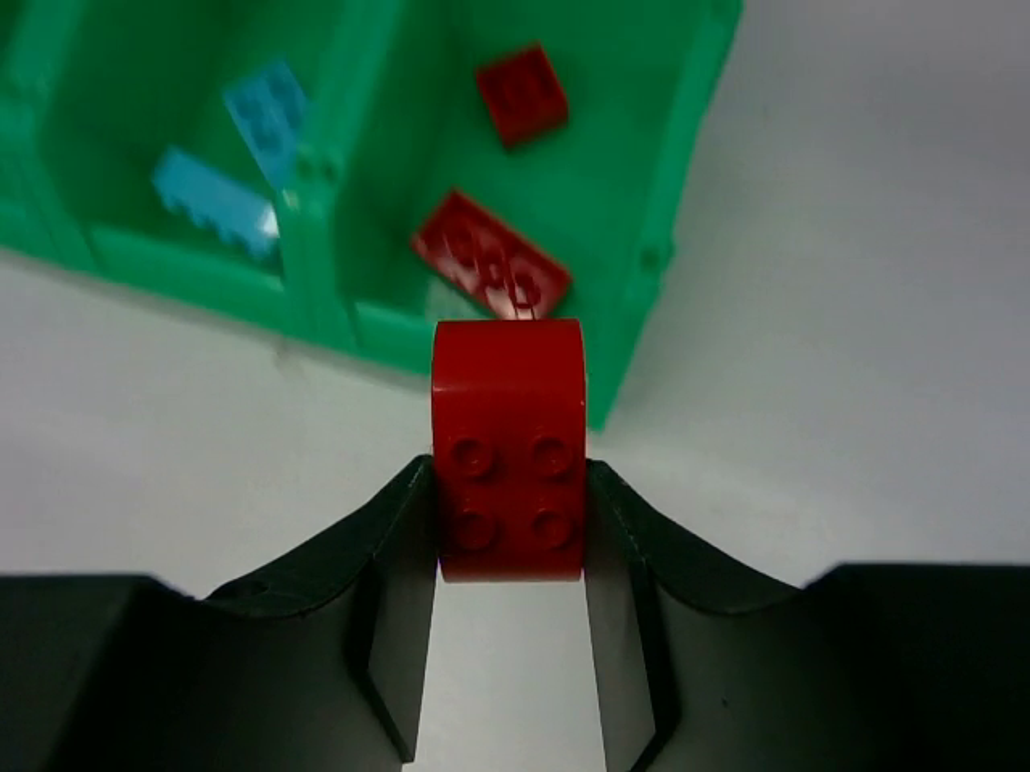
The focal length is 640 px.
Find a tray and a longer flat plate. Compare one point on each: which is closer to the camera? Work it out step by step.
Tray: pixel (676, 193), depth ~ 20.5 cm
Longer flat plate: pixel (490, 254), depth ~ 26.1 cm
Compare the depths: 20.5 < 26.1
Answer: tray
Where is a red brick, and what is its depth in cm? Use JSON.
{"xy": [507, 402], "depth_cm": 12.8}
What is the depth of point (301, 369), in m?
0.29
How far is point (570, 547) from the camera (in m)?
0.14
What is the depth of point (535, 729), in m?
0.26
